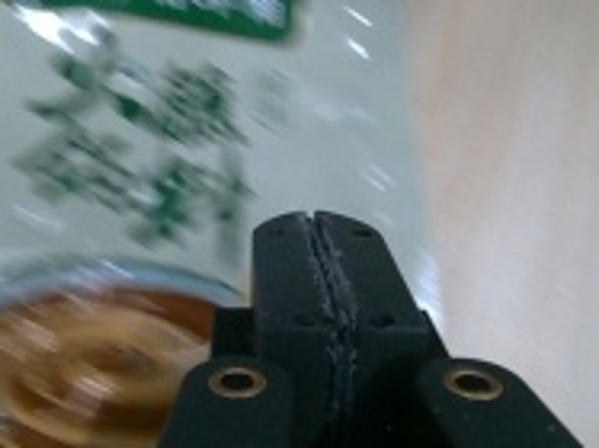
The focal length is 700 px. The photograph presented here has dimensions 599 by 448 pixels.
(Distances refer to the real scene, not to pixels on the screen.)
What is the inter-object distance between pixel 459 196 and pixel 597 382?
49mm

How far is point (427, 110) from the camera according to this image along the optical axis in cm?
17.3

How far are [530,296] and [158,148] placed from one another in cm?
8.7

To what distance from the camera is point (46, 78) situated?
14.8 centimetres

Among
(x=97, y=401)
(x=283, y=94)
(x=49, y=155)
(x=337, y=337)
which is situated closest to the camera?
(x=337, y=337)

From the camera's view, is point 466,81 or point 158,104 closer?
point 158,104

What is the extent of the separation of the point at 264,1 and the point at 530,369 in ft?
0.35

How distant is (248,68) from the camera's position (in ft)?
0.53

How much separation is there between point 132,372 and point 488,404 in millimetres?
66

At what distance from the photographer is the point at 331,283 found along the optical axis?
0.09m

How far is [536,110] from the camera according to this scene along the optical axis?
0.18 metres

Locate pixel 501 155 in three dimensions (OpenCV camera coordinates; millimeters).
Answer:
(48, -17, 171)

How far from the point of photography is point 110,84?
15.1cm

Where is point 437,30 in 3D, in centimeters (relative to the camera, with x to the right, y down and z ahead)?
(3.6, -5.1, 18.5)

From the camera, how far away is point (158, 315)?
12.4 cm

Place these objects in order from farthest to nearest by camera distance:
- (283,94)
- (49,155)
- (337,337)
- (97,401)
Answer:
1. (283,94)
2. (49,155)
3. (97,401)
4. (337,337)

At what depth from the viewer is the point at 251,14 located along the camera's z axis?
0.559ft

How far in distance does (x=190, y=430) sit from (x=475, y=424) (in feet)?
0.09

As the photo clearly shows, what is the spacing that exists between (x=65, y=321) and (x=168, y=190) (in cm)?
3.5

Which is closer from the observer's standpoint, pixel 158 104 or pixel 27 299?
pixel 27 299

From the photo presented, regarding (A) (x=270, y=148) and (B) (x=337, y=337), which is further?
(A) (x=270, y=148)

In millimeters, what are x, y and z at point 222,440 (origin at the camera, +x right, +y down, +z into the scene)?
(-7, 20, 63)

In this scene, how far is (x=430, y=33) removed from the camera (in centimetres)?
18.5
